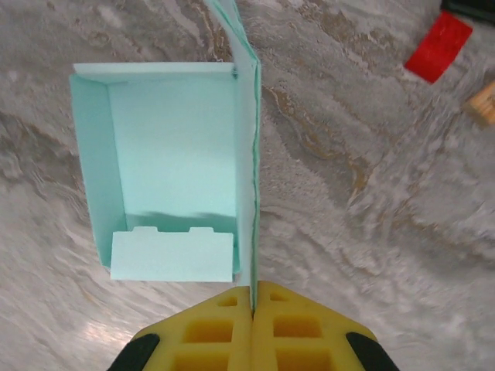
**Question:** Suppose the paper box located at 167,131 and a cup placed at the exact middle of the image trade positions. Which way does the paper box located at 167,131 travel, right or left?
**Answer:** right

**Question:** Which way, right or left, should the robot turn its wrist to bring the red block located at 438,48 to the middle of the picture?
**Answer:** right

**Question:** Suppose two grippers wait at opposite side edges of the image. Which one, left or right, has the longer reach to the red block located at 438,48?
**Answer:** left

